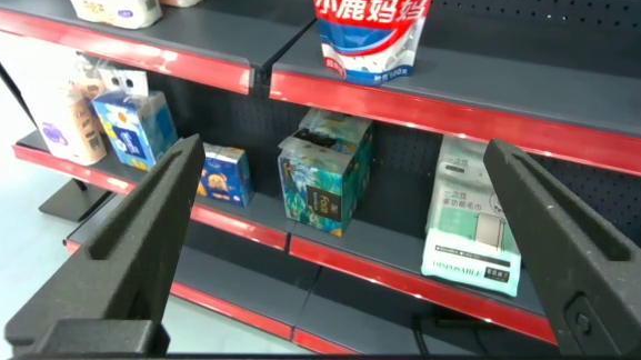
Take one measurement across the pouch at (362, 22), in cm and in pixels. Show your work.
Physical span ≈ 13.1 cm
Edges: (318, 22), (424, 22)
Span in the image = 424 - 318 = 106 px
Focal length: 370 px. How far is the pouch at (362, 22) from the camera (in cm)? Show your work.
Depth = focal length × physical span / span in the image = 370 × 13.1 / 106 = 45.7 cm
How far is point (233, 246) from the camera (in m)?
1.126
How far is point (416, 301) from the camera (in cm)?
103.1
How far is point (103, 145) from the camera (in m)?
0.902
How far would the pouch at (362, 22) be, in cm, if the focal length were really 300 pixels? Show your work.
Depth = focal length × physical span / span in the image = 300 × 13.1 / 106 = 37.1 cm
